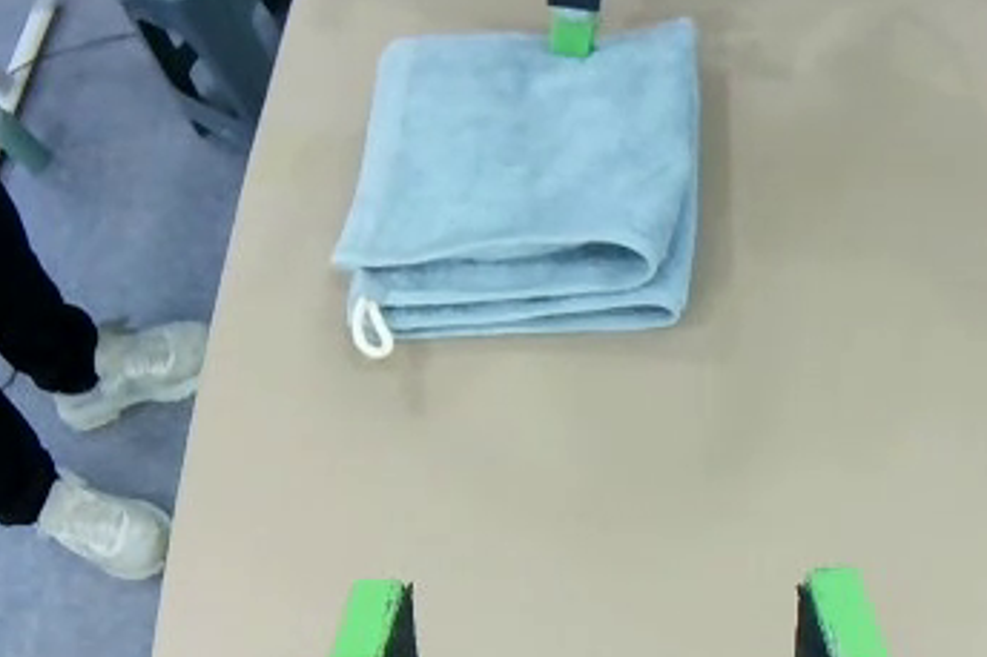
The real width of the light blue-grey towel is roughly 17.7 cm.
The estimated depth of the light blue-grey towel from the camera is 53.0 cm.
